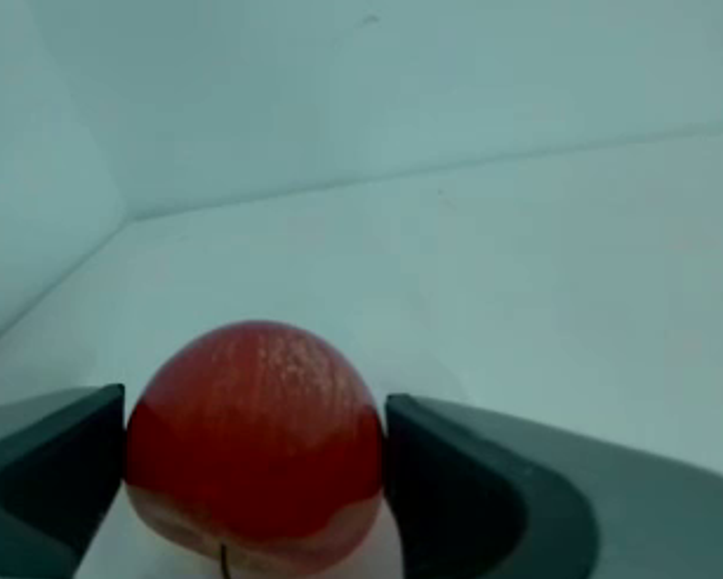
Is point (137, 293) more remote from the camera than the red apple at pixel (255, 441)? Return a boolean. True
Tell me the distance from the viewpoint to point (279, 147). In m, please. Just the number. 0.357
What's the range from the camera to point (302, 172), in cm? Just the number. 37.4
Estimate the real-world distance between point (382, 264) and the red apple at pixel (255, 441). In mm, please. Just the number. 207
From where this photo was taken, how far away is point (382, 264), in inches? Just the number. 10.5
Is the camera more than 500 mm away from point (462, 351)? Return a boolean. False
